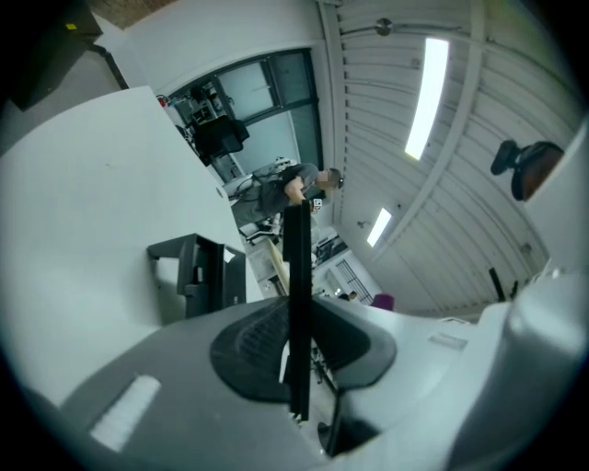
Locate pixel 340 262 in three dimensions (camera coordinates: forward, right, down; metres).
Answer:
(4.666, 1.576, 1.132)

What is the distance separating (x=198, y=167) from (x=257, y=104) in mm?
2042

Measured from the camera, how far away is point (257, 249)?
4.897ft

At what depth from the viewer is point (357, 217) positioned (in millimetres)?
3393

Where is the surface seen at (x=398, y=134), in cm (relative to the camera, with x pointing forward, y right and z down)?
(136.1, 135.5, -126.2)

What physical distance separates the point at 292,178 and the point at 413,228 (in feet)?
7.097

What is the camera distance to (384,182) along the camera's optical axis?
2.056 meters

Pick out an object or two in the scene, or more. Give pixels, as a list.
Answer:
- thin dark bar (298,295)

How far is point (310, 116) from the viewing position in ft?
6.976

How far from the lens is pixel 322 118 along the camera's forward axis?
2123 mm

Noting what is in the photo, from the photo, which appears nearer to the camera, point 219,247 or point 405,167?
point 219,247

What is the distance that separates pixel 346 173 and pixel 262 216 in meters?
2.578

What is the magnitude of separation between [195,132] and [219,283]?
6.985 ft

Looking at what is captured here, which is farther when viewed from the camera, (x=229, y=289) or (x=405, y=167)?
(x=405, y=167)

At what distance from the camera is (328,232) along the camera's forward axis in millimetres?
4794

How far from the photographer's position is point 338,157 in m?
2.621

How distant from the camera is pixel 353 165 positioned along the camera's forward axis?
2.523 meters

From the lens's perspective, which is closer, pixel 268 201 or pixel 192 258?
pixel 192 258
